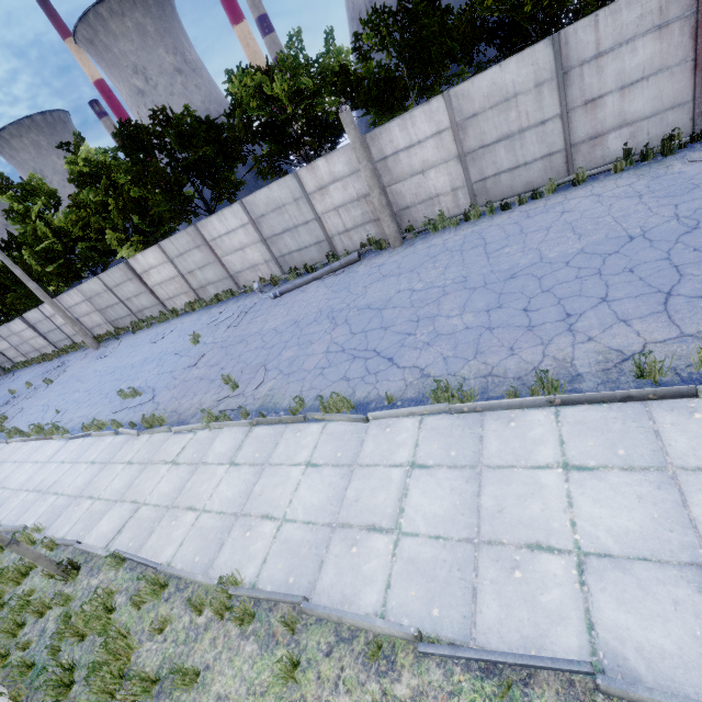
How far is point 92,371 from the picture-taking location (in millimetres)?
19031

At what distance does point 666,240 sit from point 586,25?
6.62m

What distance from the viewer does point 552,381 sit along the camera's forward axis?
199 inches

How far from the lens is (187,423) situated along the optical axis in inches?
376

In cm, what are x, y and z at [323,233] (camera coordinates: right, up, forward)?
(-118, 498, 1484)

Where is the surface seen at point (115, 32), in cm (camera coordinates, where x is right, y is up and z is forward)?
(-4969, 6729, 7412)

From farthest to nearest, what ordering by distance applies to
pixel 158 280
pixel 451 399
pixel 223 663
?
pixel 158 280 → pixel 451 399 → pixel 223 663

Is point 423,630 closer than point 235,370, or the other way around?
point 423,630

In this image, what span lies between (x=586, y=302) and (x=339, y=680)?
6755 millimetres

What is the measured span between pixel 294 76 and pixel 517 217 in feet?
40.3

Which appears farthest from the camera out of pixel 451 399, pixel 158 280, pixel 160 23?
pixel 160 23

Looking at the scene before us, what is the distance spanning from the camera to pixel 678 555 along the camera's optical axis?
3258 mm

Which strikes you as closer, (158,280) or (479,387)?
(479,387)

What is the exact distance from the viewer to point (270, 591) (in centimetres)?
458

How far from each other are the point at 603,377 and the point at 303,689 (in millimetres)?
5397

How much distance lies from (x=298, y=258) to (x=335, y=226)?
8.12 ft

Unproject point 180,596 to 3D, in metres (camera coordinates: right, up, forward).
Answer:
(-2.59, -3.72, 5.32)

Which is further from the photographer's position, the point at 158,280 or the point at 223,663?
the point at 158,280

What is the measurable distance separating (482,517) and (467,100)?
38.0 ft

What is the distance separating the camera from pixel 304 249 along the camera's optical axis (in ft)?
51.3

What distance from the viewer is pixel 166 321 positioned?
67.3 ft

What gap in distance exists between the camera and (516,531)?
4004 mm

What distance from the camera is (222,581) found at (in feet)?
15.7
